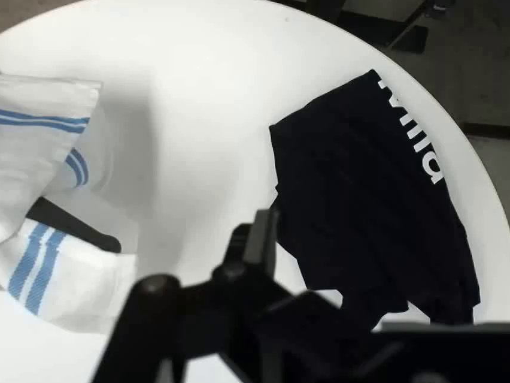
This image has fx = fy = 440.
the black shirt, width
23.3 centimeters.
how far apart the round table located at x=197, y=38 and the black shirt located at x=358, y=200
29.5 centimeters.
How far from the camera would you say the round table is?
56.1 centimeters.
